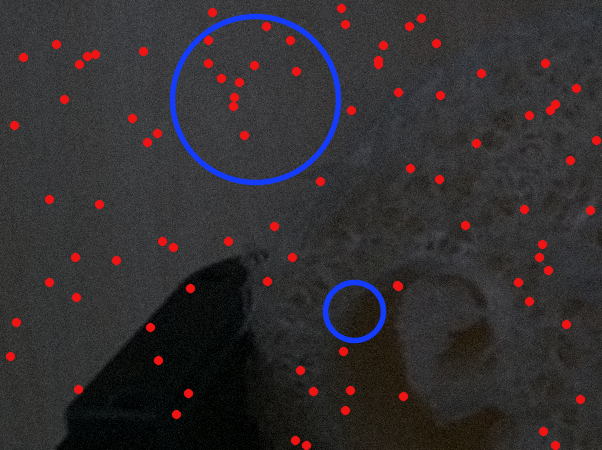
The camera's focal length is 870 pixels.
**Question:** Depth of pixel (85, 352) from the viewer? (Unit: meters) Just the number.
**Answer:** 0.234

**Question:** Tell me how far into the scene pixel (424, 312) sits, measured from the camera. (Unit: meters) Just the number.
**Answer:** 0.070

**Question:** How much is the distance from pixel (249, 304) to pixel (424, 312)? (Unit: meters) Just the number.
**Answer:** 0.019

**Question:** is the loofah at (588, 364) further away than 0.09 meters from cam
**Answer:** no

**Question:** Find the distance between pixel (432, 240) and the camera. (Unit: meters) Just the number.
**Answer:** 0.067

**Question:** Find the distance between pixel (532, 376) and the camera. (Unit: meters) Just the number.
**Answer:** 0.065

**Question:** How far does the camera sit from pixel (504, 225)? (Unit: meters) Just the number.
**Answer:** 0.065

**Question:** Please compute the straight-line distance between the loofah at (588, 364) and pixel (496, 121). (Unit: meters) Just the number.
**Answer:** 0.020

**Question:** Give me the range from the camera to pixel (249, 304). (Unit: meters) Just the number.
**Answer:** 0.082

